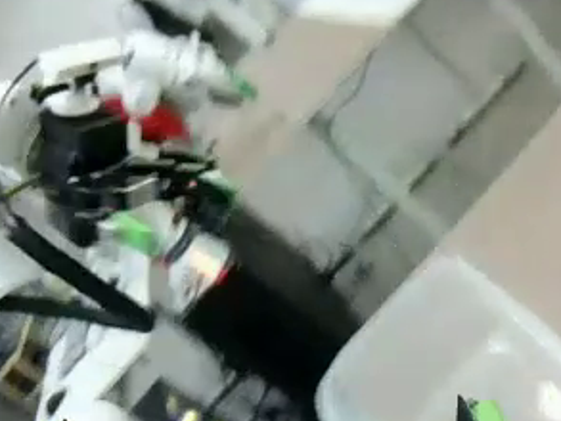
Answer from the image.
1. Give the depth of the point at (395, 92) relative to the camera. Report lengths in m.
Around 3.270 m
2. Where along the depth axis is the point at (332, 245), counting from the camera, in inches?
Around 120.8 in
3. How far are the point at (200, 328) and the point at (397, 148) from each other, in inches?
Around 68.4 in
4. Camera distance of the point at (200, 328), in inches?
Around 74.1 in
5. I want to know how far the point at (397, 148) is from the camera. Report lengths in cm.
Around 330.6 cm
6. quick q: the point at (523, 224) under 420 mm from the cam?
No
